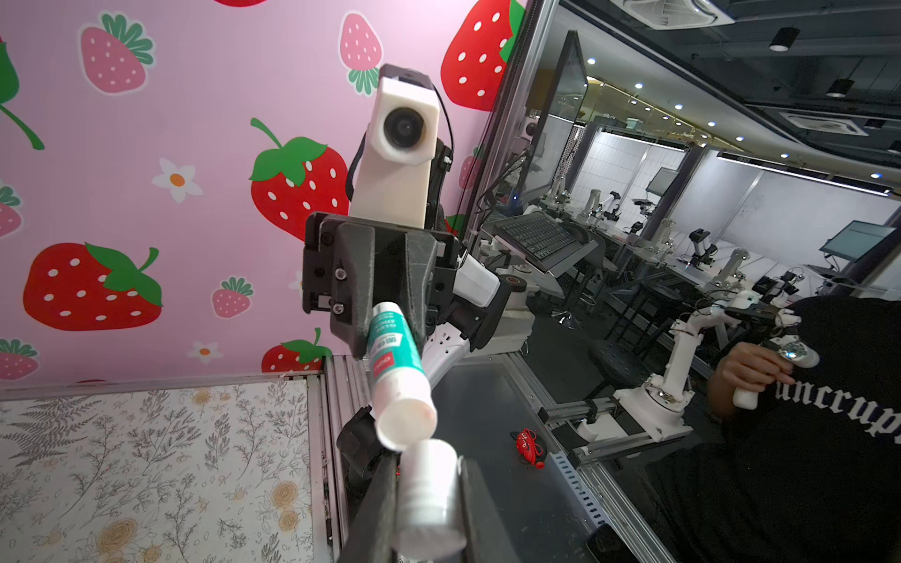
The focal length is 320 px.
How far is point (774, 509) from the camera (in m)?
0.617
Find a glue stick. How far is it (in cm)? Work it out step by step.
Location: (405, 415)
Edges: (373, 381), (423, 369)
Size in pixels = sqrt((423 - 373)^2 + (381 - 369)^2) = 51 px
Physical size: about 1.7 cm
Depth = focal length * physical size / size in pixels = 320 * 1.7 / 51 = 10.7 cm
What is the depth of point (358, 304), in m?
0.154
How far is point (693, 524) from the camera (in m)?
0.686
